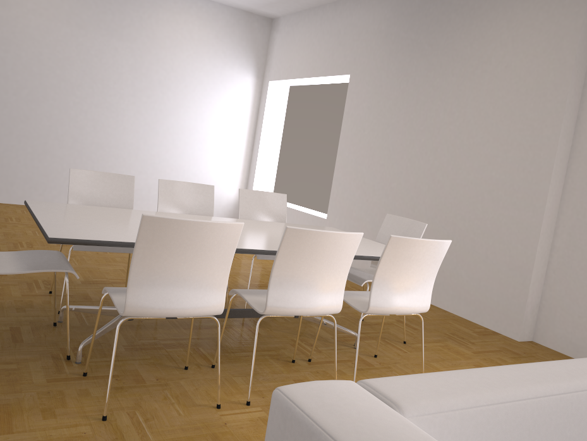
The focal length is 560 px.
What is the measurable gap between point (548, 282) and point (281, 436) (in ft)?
14.7

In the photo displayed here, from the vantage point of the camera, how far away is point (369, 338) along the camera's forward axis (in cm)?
428

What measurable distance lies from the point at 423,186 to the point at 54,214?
392cm

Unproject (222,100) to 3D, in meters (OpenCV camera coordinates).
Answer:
(-1.17, -1.97, 9.20)

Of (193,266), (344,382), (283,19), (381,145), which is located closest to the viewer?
(344,382)

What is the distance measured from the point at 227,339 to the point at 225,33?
6.53 metres

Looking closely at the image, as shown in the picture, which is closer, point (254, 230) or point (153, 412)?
point (153, 412)

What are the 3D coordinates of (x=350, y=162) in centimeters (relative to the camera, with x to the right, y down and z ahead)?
(74, -75, 716)

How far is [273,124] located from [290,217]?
1.96m

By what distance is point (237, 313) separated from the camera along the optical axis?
3.83m

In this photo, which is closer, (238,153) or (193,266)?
(193,266)

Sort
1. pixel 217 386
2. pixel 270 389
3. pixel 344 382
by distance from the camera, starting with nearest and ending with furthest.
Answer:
pixel 344 382
pixel 217 386
pixel 270 389

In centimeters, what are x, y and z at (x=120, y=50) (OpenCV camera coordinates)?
(-256, -251, 827)

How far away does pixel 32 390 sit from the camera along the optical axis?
8.69 ft

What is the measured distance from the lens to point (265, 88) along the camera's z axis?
30.8 feet

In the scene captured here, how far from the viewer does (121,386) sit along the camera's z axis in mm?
2830

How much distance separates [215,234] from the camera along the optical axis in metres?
2.52

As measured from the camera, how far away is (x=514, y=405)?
3.74 feet

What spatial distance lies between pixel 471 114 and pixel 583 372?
178 inches

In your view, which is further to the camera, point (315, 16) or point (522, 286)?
point (315, 16)

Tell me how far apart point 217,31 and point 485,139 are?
525 cm

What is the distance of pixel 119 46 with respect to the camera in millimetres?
8262

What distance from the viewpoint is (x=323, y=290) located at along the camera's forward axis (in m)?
2.96
